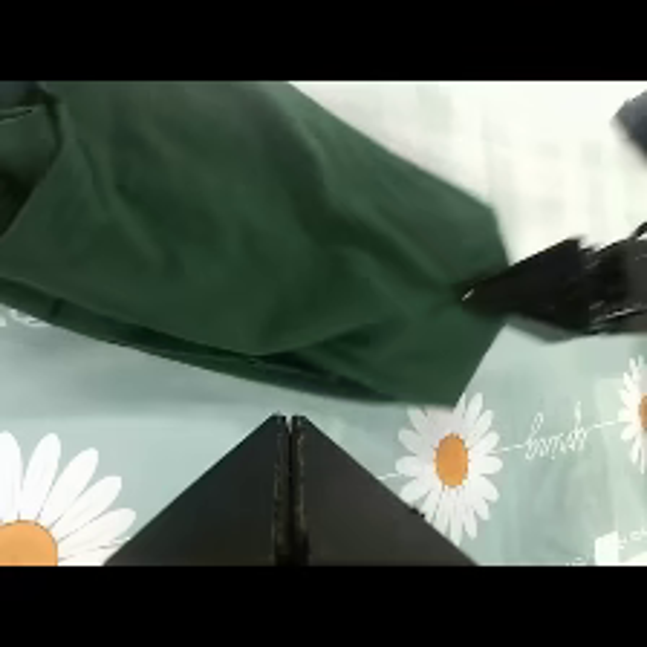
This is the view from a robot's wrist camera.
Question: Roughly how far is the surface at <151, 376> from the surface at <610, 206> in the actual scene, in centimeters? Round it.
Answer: 52

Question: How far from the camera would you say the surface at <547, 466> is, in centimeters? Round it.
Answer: 57

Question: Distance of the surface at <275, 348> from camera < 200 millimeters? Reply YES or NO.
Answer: NO

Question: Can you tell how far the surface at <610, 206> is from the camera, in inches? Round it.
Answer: 27

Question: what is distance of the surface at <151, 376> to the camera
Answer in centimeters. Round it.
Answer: 36

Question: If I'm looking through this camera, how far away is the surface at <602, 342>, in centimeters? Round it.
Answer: 64

